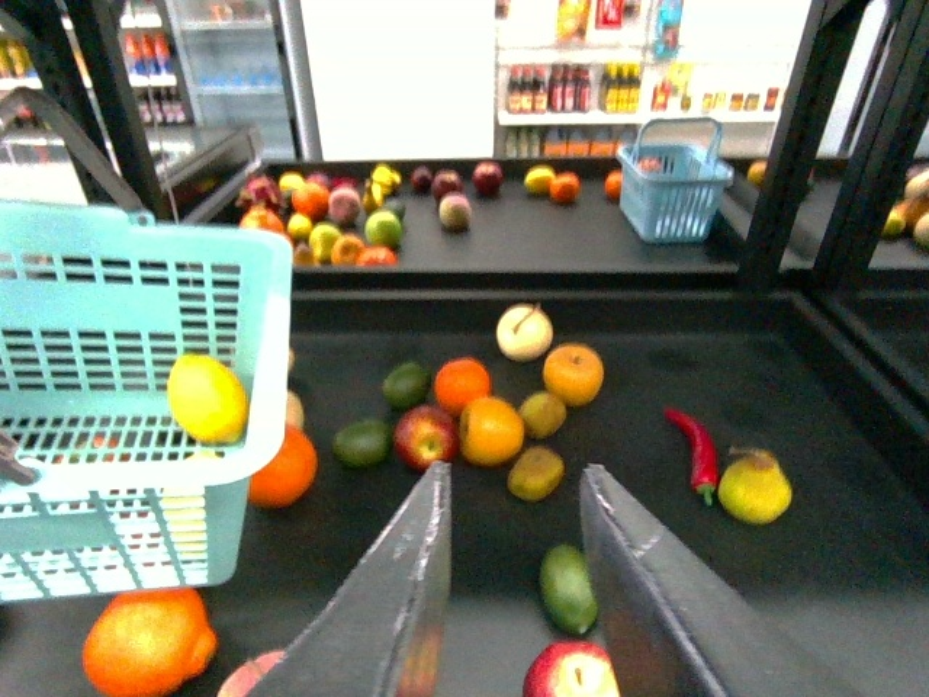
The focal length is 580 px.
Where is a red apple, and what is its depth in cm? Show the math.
Pixel: (426, 434)
Edge pixels: (395, 446), (456, 426)
Apparent size = √((456 − 395)² + (446 − 426)²) = 64 px
True size ≈ 8.0 cm
Distance from the camera = focal length × true size ÷ apparent size = 580 × 8.0 ÷ 64 = 72.5 cm
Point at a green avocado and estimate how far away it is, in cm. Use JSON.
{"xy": [565, 585], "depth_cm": 54.9}
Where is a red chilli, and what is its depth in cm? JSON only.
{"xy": [696, 449], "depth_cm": 74.2}
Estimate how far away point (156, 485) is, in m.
0.327
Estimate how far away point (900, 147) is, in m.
0.838
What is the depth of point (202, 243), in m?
0.540
